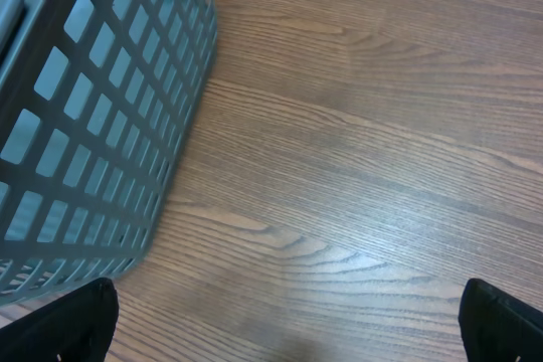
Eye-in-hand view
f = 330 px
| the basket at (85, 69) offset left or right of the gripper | Left 4.4 inches. |
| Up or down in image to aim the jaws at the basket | Up. |
